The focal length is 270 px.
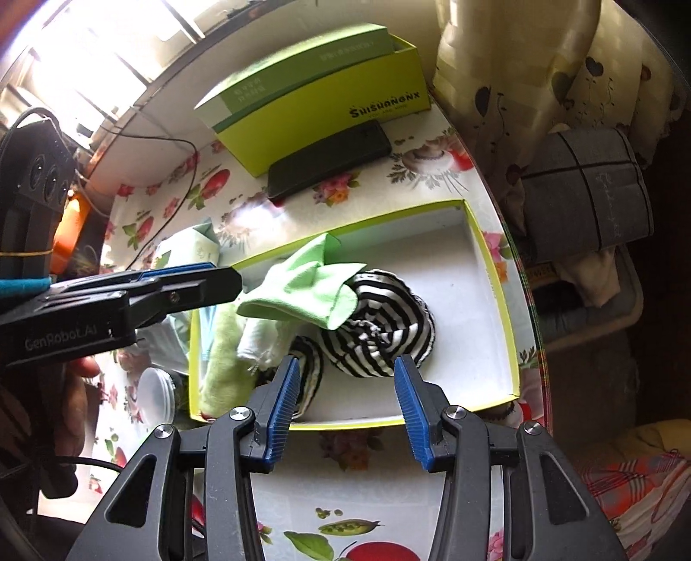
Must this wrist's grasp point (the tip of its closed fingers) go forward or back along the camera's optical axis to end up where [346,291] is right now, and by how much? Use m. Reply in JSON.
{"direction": "forward", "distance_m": 0.056}

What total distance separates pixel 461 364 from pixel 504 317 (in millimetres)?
48

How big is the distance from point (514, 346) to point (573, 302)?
0.427 metres

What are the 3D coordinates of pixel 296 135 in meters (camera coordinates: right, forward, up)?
(-0.064, 0.301, 0.207)

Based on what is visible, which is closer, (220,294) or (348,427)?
(220,294)

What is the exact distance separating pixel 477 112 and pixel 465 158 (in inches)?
4.16

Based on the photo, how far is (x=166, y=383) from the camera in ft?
0.692

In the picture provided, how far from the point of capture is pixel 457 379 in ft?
0.568

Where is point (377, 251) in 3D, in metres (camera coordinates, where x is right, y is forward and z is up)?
(0.029, 0.231, 0.037)

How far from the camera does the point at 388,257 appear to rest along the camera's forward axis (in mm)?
226

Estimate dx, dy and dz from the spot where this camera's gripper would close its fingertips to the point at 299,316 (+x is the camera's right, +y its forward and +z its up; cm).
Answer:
(-3.1, 4.5, 2.1)

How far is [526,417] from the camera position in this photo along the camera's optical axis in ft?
0.472

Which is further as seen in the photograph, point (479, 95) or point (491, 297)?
point (479, 95)

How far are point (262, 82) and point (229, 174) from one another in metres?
0.203

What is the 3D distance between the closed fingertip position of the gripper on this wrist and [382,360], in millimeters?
50

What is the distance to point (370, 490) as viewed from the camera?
0.168m

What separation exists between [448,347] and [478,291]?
0.160 feet

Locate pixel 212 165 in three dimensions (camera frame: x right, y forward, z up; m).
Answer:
(-0.260, 0.431, 0.251)

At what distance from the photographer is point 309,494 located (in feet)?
0.598

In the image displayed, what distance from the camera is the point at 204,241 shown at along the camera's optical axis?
0.285m

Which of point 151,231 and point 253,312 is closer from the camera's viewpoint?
point 253,312

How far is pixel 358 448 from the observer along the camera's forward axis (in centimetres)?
18.5

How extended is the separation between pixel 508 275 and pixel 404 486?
18.3cm

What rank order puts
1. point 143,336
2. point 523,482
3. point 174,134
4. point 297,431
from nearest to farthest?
point 523,482
point 297,431
point 143,336
point 174,134

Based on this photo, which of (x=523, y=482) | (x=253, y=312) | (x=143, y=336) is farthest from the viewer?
(x=143, y=336)

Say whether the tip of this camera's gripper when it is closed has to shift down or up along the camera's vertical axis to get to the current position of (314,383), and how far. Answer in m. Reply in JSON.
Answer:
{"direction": "down", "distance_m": 0.035}

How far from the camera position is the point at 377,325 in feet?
0.591
